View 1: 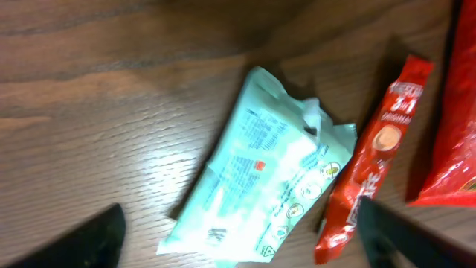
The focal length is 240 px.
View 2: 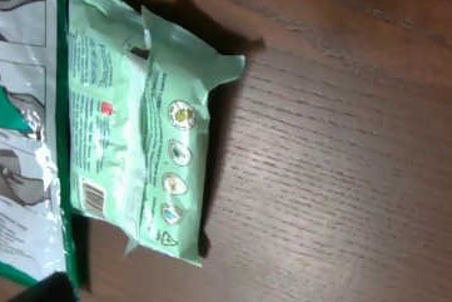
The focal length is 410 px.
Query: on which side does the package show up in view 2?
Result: left
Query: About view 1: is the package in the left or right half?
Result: right
